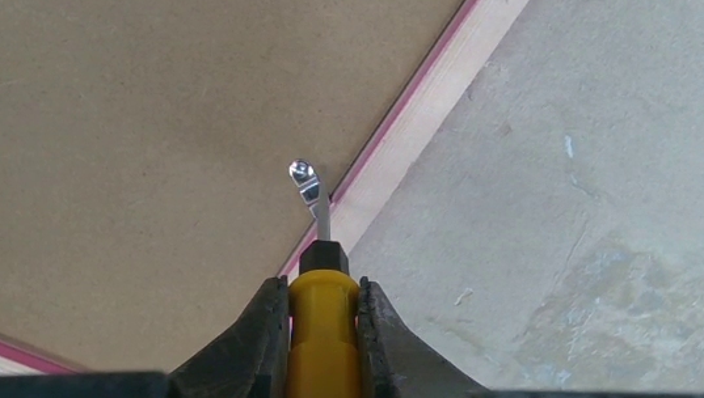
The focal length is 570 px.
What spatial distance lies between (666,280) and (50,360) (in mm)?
253

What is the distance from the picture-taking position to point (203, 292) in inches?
8.08

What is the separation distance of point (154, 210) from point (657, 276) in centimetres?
20.8

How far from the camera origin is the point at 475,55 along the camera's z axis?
0.179 m

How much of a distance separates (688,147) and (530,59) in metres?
0.078

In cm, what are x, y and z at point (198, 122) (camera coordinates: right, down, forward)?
(-4.9, -2.5, 18.1)

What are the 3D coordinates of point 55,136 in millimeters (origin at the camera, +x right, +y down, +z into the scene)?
(-94, -20, 176)

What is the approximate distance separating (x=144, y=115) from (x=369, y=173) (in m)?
0.074

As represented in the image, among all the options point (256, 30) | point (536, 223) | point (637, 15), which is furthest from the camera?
point (536, 223)

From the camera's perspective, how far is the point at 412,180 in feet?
0.699

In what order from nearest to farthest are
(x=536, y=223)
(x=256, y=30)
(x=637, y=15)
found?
(x=256, y=30) → (x=637, y=15) → (x=536, y=223)

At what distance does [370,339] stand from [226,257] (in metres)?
0.112

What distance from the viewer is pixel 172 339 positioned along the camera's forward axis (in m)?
0.211

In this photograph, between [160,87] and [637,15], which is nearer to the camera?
[160,87]

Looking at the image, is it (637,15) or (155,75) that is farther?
(637,15)

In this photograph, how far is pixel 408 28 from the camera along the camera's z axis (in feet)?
0.592

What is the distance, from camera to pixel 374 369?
0.086 meters

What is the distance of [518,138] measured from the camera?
21.2 centimetres

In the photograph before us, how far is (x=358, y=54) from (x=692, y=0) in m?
0.121

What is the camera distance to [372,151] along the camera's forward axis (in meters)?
0.186

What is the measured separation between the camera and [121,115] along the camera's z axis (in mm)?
177

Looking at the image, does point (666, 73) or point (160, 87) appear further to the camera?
point (666, 73)

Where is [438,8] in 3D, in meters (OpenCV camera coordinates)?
(0.027, -0.060, 0.180)
